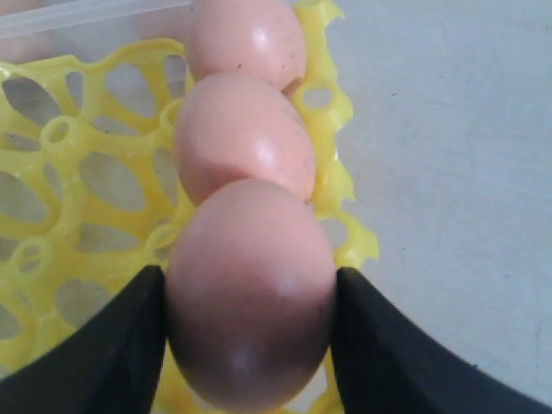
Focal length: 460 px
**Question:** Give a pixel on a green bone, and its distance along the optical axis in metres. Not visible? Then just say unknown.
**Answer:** unknown

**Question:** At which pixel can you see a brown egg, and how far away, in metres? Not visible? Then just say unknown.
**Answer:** column 249, row 281, 0.092 m

